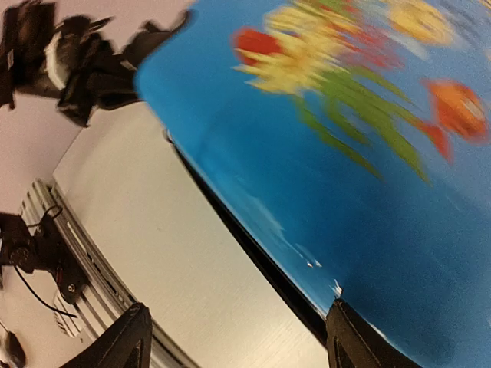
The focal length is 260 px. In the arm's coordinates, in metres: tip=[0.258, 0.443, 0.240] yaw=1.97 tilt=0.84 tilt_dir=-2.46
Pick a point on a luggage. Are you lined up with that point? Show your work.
Luggage: pixel (368, 176)
Spot straight below the gripper: (295, 284)
Offset right in the picture ~ 0.058 m
Offset up in the picture ~ 0.059 m
Picture right, in the arm's axes = (cos(yaw), sin(yaw)) = (cos(1.97), sin(1.97)) = (-0.389, 0.921)
Picture up, in the arm's axes = (-sin(yaw), cos(yaw)) = (-0.921, -0.389)
Move = offset right * picture right + offset up * picture up = 0.058 * (-0.389, 0.921) + 0.059 * (-0.921, -0.389) = (-0.077, 0.030) m
New position = tip + move = (0.258, 0.443) + (-0.077, 0.030) = (0.181, 0.473) m
Distance to move = sqrt((-0.077)**2 + 0.030**2) = 0.083 m
Lined up (within 0.02 m)? 0.083 >= 0.02, so no
